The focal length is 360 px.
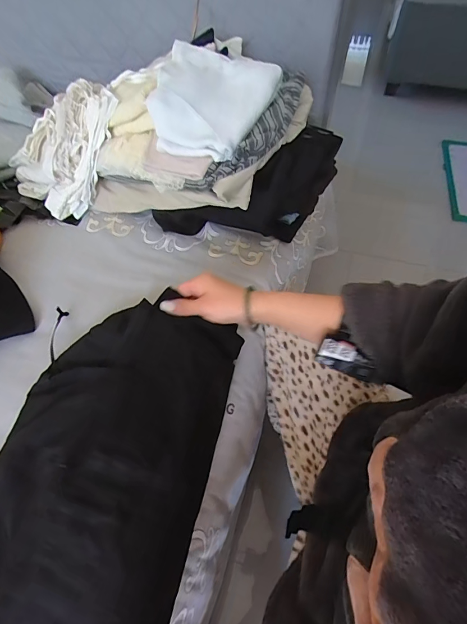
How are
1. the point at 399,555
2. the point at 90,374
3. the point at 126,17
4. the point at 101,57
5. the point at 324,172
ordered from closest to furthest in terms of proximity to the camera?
the point at 399,555 < the point at 90,374 < the point at 324,172 < the point at 126,17 < the point at 101,57

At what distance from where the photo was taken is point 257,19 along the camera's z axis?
2.652 ft

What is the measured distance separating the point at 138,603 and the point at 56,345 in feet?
1.346

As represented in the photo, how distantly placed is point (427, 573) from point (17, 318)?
0.650m

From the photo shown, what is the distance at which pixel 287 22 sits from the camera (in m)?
0.785

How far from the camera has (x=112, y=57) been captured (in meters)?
0.919

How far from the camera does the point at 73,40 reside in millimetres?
896

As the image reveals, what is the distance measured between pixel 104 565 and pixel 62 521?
0.167 feet

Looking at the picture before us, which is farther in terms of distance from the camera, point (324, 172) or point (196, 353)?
point (324, 172)

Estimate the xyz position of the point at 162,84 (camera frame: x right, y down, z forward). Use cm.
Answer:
(-11.5, -37.0, 59.2)

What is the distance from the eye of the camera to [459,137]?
2115 mm

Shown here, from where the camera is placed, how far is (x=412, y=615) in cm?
19.6

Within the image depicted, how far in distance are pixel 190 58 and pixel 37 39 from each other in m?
0.541

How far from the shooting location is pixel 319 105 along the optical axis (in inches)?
43.42

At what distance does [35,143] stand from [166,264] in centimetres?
36.3

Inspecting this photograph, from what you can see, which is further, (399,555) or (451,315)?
(451,315)

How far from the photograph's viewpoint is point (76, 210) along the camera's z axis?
775mm

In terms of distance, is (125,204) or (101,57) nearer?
(125,204)

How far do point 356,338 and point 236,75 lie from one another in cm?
48.7

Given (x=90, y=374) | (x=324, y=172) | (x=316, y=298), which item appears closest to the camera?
(x=316, y=298)

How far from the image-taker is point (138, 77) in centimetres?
70.8

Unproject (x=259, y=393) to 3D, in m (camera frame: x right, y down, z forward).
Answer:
(0.044, 0.137, 0.613)

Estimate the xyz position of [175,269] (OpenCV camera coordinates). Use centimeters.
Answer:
(-10.6, -7.8, 67.3)
